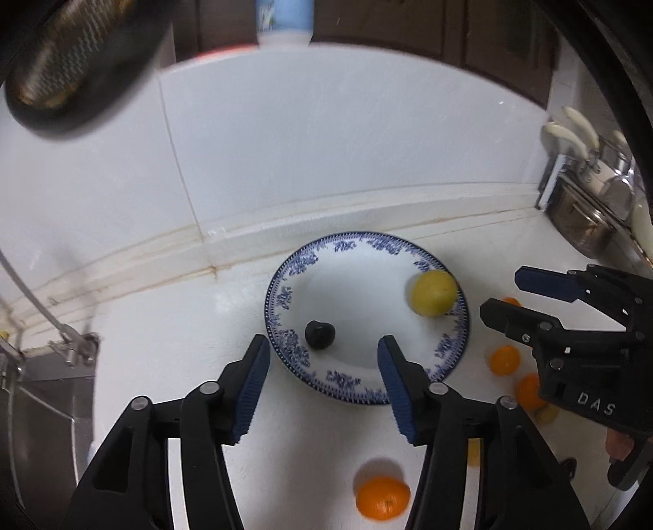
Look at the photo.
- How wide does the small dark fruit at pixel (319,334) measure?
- approximately 1 inch
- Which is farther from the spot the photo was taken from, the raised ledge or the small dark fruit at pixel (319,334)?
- the raised ledge
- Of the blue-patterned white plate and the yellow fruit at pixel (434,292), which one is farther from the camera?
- the blue-patterned white plate
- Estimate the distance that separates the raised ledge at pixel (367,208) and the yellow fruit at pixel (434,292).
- approximately 6 inches
